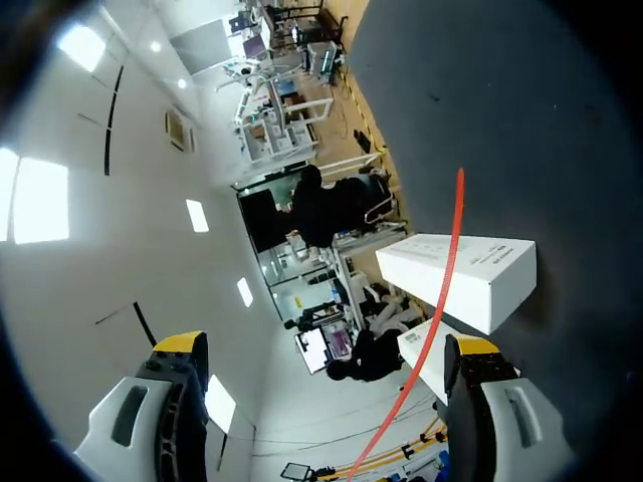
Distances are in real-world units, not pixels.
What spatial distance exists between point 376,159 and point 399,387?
9.571 feet

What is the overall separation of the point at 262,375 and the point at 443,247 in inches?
175.08

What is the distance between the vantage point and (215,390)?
1858 millimetres

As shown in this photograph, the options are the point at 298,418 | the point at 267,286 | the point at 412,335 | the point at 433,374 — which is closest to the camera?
the point at 433,374

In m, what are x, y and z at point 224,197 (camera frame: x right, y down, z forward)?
(-2.698, -1.271, 5.026)

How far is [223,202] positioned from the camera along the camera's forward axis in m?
4.870

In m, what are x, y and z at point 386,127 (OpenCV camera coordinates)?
(0.125, -0.250, 0.385)

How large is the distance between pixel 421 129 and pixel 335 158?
10.931 ft

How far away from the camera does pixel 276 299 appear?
19.151 ft

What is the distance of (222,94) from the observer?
12.274ft

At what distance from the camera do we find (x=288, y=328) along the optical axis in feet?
11.352

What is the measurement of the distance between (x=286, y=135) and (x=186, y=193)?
2.341 meters

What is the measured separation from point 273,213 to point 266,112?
326.0cm

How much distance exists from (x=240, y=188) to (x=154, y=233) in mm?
3995

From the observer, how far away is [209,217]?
378.6 cm

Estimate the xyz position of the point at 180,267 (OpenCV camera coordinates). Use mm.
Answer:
(-1949, 293, 2321)

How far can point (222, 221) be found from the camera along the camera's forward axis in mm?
4502

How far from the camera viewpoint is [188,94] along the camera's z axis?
310.5 centimetres

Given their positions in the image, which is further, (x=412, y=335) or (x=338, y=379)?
(x=338, y=379)

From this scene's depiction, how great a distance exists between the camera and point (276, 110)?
8.315 ft

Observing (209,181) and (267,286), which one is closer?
(209,181)

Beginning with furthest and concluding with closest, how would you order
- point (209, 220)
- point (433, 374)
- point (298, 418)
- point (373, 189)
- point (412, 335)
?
point (209, 220)
point (298, 418)
point (373, 189)
point (412, 335)
point (433, 374)
